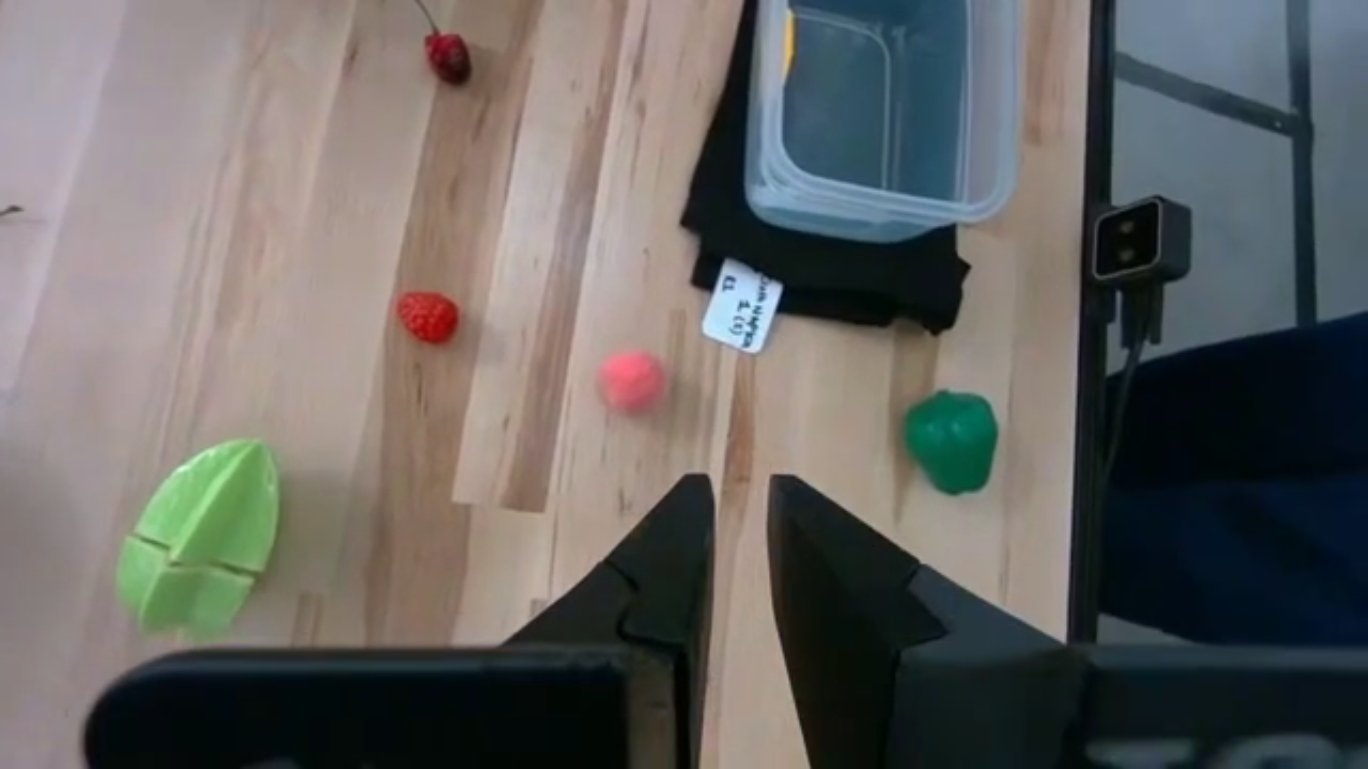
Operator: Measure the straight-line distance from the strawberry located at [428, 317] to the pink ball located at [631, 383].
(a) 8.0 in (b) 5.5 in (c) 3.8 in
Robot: c
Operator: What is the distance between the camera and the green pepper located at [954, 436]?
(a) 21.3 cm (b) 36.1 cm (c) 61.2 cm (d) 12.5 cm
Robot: b
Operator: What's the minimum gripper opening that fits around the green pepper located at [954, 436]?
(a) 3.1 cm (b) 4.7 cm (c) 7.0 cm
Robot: b
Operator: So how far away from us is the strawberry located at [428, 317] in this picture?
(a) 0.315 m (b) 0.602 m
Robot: a
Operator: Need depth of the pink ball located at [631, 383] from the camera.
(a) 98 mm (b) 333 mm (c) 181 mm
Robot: b
